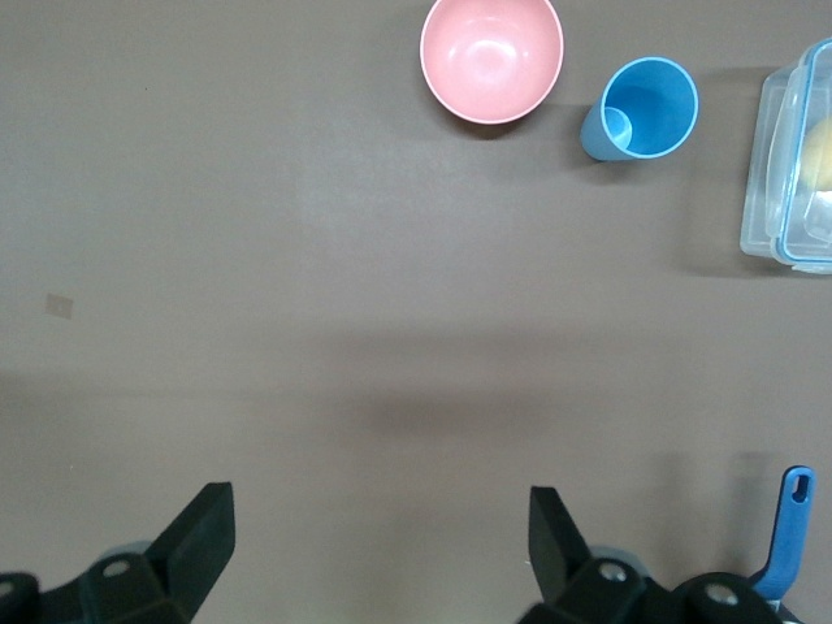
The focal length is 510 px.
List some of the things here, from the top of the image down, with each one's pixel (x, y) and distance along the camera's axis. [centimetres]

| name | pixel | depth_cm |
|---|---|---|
| pink bowl | [486, 61] | 50.9 |
| blue plastic cup | [649, 107] | 48.2 |
| clear plastic container | [788, 200] | 46.2 |

